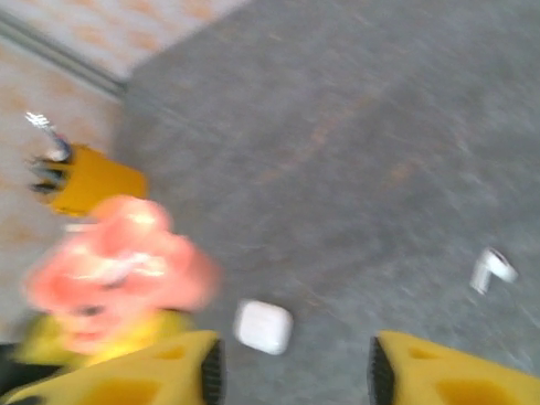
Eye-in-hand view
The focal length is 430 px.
Pixel <384, 195> vs pixel <52, 403>: is the first one farther from the camera?

Yes

Is the white case at <264, 326> farther from the camera than pixel <21, 110>, or is it the other way around?

Pixel <21, 110>

Tell me how far into the scene pixel <177, 396> sits, measured from the camera. I need it in mm.

66 mm

Estimate, in the real 3D scene, the distance from pixel <493, 220> to the white case at <264, 326>. I need it in mm.

229 mm

Pixel <350, 39> or pixel <4, 188>, farther from camera?

Pixel <4, 188>

How far is pixel <493, 220> from where the picture was taken, in mm?

332 mm

What distance separates pixel <350, 39> from pixel <4, 188>, in mm?

593 mm

What is the true 3D distance from pixel <52, 403> to pixel <177, 396>, in mm?

18 mm

